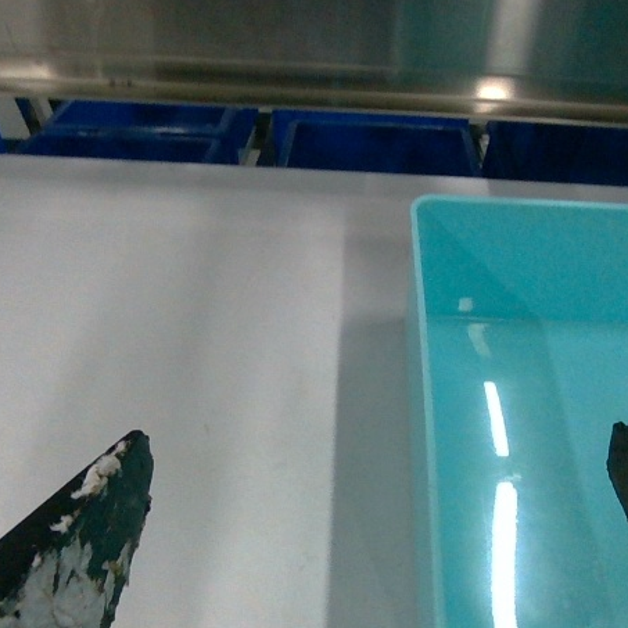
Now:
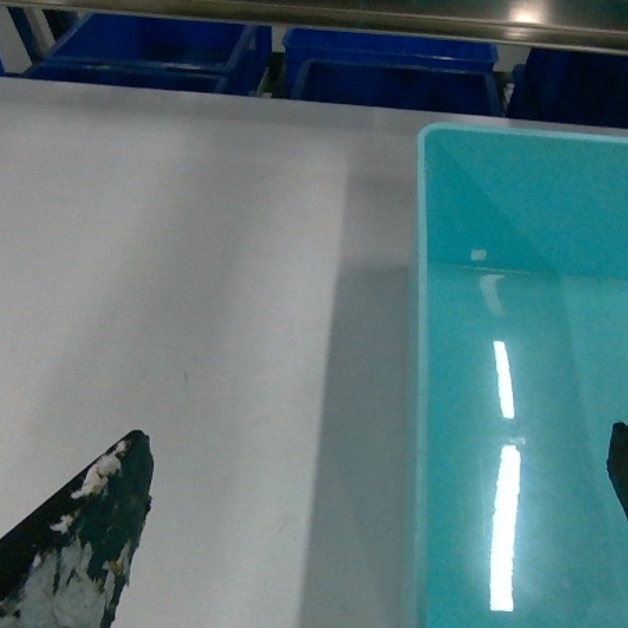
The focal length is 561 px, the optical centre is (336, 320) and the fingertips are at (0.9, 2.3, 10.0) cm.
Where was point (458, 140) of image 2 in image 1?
[447, 209]
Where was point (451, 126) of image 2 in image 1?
[441, 197]
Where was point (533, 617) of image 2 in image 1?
out of view
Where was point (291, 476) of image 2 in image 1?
[309, 516]
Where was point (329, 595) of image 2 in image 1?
[351, 627]
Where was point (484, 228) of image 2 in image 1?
[472, 282]
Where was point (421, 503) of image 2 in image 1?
[436, 534]
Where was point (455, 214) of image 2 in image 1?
[446, 271]
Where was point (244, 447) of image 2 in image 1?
[262, 490]
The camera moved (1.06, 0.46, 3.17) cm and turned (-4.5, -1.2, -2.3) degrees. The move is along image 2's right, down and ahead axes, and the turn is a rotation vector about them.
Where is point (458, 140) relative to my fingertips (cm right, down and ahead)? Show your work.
Match in image 1: (447, 209)
Lens distortion: small
With the camera's turn undone = (447, 209) rotated by (4.5, 1.2, 2.3) degrees = (467, 167)
Parallax in y = 167 − 140 = 27 px
Pixels from centre = 167 − 320 = -153 px
Depth = (focal length × move down − pixels from centre × move ahead) / parallax = (561 × 0.46 − (-153) × 3.17) / 27 = (258.06 − (-485.01)) / 27 = 743.07 / 27 = 27.5 cm
Right of the camera = (x − centre x) × depth / focal length = (458 − 336) × 27.5 / 561 = 6.0 cm
Down from the camera = (y − centre y) × depth / focal length = (140 − 320) × 27.5 / 561 = -8.8 cm
Offset = (right, down, depth) − fingertips = (6.0, -8.8, 27.5) − (0.9, 2.3, 10.0) = (5.1, -11.1, 17.5) cm
Would closing now pinch that exact spot? no
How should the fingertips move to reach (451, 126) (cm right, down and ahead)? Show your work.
Match in image 1: (441, 197)
Lens distortion: small
With the camera's turn undone = (441, 197) rotated by (4.5, 1.2, 2.3) degrees = (461, 154)
Parallax in y = 154 − 126 = 28 px
Pixels from centre = 154 − 320 = -166 px
Depth = (focal length × move down − pixels from centre × move ahead) / parallax = (561 × 0.46 − (-166) × 3.17) / 28 = (258.06 − (-526.22)) / 28 = 784.28 / 28 = 28.0 cm
Right of the camera = (x − centre x) × depth / focal length = (451 − 336) × 28.0 / 561 = 5.7 cm
Down from the camera = (y − centre y) × depth / focal length = (126 − 320) × 28.0 / 561 = -9.7 cm
Offset = (right, down, depth) − fingertips = (5.7, -9.7, 28.0) − (0.9, 2.3, 10.0) = (4.8, -12.0, 18.0) cm
Would closing now pinch that exact spot? no
